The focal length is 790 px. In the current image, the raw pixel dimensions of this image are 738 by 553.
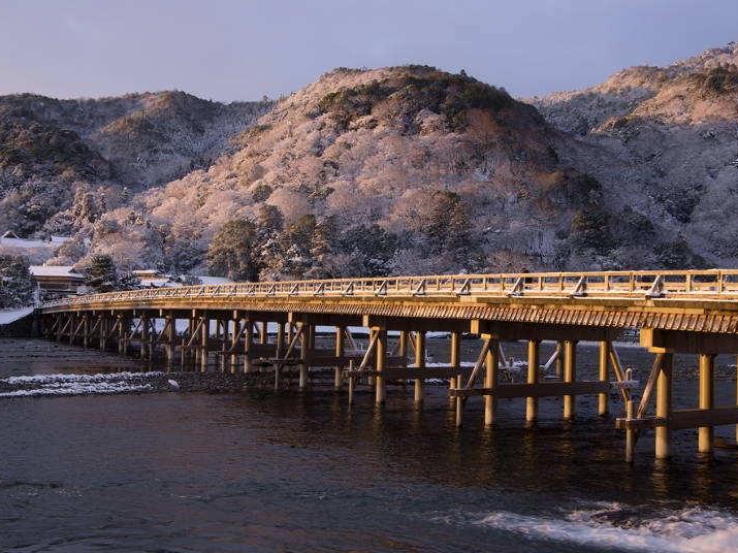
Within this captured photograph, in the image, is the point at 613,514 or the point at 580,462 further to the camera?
the point at 580,462

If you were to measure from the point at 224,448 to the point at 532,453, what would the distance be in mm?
9338

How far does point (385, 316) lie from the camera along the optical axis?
33.1m

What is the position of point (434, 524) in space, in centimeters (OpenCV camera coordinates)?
(137, 522, 1657)

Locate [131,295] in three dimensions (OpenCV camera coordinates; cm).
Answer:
(-1988, 160, 6586)

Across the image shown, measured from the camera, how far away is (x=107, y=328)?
75.8 metres

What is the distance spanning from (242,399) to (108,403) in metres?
5.70

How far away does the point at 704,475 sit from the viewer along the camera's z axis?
67.7 feet

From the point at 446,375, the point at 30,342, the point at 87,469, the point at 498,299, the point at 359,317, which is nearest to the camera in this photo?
the point at 87,469

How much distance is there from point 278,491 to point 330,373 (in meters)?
28.7

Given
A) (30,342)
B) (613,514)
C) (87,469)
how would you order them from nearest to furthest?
(613,514), (87,469), (30,342)

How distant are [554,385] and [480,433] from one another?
9.98ft

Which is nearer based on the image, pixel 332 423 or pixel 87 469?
pixel 87 469

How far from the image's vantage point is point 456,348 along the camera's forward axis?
34.3 meters

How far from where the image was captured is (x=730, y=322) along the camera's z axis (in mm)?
18013

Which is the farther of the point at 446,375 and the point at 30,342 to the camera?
the point at 30,342

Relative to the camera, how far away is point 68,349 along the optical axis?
67.8 meters

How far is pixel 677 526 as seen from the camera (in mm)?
16280

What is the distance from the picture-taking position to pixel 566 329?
2760 cm

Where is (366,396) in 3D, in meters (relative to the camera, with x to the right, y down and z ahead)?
(-0.10, 5.69, 37.31)

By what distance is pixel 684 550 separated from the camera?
49.1ft

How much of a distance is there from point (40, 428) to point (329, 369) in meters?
24.9

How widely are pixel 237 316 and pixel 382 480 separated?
1191 inches
